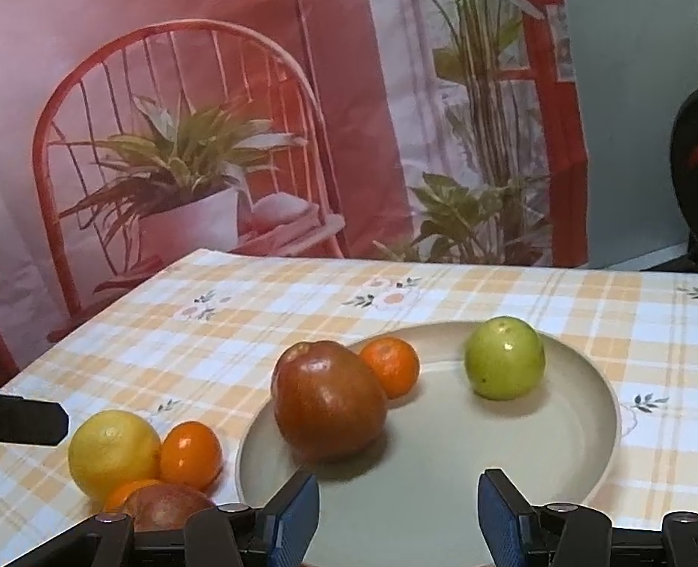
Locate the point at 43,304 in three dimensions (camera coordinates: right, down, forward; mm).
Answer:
(-429, 18, 705)

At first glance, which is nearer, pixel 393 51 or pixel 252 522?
pixel 252 522

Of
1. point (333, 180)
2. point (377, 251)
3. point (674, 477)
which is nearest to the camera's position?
point (674, 477)

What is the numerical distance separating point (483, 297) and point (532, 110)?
2.022 feet

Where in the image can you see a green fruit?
[505,357]

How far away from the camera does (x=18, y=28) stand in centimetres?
58.2

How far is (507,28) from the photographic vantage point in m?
0.859

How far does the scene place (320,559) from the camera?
0.215 m

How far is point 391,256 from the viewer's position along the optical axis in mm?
912

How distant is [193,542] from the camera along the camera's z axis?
0.080 metres

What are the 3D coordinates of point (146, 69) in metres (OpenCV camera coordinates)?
(-0.270, -0.287, 0.672)

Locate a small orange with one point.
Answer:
(391, 365)

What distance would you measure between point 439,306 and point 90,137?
52.0 cm

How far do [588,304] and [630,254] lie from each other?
4.095 ft

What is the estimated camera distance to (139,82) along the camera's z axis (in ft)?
2.213

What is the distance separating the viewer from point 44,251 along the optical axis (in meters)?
0.686

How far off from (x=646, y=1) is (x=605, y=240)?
69.6 centimetres

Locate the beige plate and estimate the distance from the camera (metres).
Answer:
(575,450), 0.254 metres

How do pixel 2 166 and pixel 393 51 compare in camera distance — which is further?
pixel 393 51

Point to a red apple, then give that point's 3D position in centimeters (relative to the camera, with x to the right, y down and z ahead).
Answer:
(330, 401), at (-0.9, 5.8, 27.4)

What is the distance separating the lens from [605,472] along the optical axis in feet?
0.685
